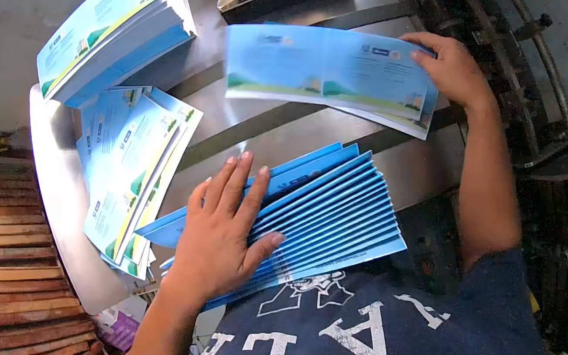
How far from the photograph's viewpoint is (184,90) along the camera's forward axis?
1.423ft

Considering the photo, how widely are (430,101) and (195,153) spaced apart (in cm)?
38.4

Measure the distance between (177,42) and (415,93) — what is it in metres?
0.402

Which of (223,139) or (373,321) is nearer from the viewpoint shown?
(373,321)

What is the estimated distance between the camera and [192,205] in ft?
1.006

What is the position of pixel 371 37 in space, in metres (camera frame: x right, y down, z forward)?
(0.116, -0.197, 0.323)

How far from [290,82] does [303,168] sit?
15.3cm

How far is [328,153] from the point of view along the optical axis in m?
0.304

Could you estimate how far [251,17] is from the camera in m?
0.386

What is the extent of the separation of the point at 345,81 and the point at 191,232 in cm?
29.0

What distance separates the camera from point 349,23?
397 mm

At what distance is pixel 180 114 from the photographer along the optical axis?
1.389 ft

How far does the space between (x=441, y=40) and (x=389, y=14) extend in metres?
0.177

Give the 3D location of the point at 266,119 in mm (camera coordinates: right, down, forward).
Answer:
(-28, -90, 414)

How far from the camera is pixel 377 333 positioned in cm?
18.1

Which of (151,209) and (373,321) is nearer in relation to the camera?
(373,321)

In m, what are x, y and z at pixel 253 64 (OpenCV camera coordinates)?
(-0.049, -0.173, 0.384)

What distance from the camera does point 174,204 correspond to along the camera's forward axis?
1.441 feet

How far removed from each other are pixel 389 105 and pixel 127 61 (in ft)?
1.522

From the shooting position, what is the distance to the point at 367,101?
378 millimetres
